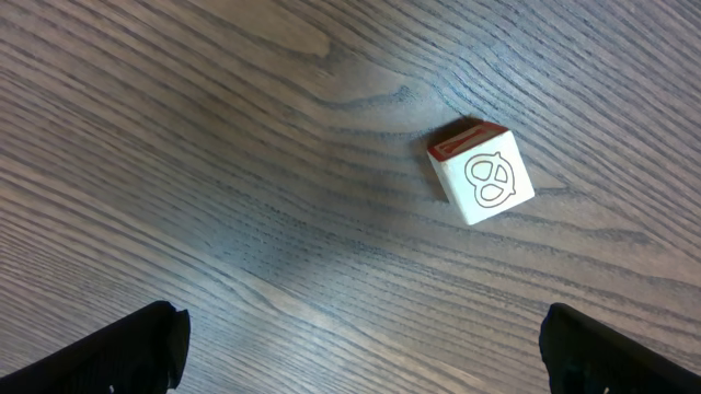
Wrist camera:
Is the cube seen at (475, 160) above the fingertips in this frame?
yes
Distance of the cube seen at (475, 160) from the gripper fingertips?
81 millimetres
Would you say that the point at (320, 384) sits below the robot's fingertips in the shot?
yes
